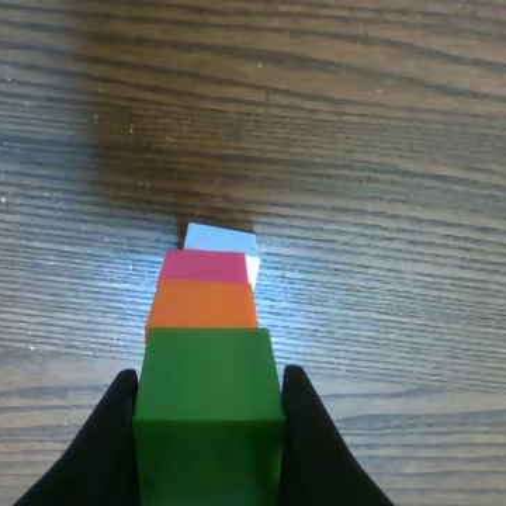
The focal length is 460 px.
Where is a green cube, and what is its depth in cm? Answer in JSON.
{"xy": [207, 412], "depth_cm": 8.1}
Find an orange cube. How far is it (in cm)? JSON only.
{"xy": [194, 304], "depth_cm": 11.4}
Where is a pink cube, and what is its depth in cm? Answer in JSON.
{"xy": [191, 264], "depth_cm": 13.5}
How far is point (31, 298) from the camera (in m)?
0.19
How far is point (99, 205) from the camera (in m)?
0.17
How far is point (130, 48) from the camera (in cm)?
15.6
